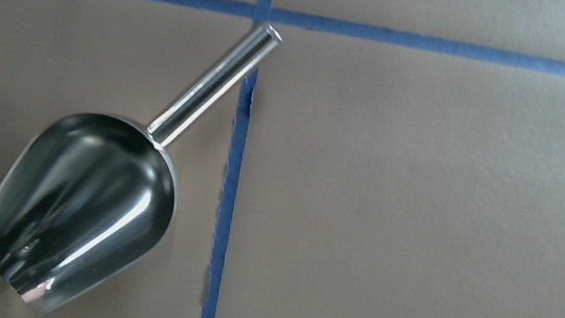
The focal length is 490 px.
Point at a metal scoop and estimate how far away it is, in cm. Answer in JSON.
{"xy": [83, 204], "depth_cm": 30.2}
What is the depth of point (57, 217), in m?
0.303
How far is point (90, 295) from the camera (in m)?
0.335
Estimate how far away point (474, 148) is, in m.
0.343
